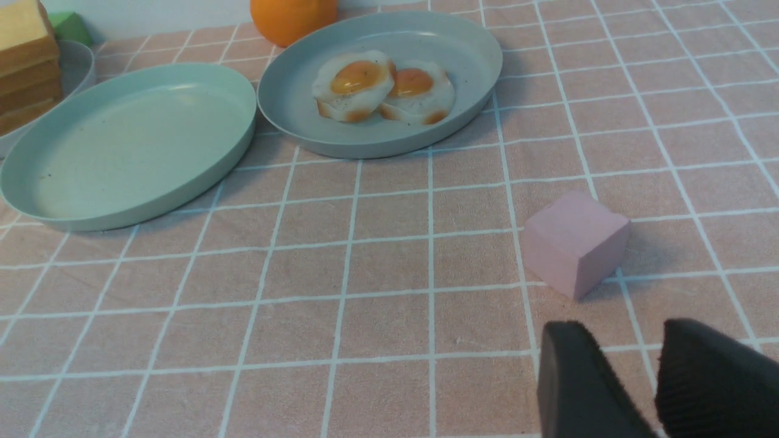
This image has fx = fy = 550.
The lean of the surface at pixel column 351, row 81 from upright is 72 degrees.
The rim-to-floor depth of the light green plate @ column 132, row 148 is 1.8 centimetres.
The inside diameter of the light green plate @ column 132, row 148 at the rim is 18.0 centimetres.
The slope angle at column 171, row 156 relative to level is 1 degree.
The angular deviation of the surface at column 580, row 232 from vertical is 89 degrees.
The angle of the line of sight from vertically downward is 46 degrees.
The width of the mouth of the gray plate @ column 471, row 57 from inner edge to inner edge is 17.9 centimetres.
